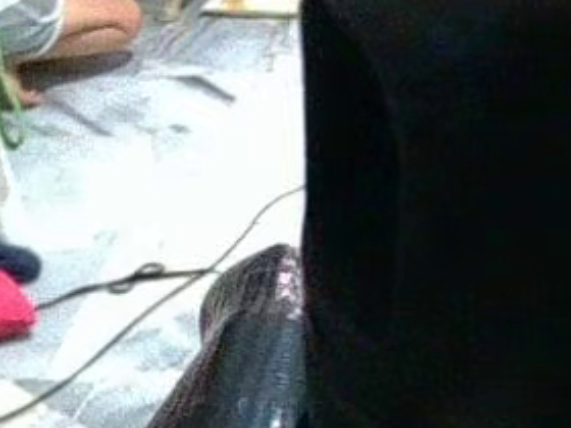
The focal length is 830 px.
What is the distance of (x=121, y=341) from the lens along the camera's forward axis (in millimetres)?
1297

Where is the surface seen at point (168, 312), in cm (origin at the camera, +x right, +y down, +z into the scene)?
(-18.6, 15.8, 134.5)

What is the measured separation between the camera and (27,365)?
1.262 meters

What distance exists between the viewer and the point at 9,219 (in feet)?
4.827

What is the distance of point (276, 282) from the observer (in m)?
0.075

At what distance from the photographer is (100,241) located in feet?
4.970

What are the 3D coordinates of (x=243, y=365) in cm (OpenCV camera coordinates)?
(-0.3, 1.2, 6.5)

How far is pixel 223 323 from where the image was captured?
7.2cm

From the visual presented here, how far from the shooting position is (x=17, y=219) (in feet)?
4.931

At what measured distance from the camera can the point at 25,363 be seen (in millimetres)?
1267

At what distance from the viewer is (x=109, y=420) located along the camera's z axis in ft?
3.818

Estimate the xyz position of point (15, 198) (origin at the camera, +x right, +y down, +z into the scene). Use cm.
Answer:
(-46.7, -2.6, 148.7)
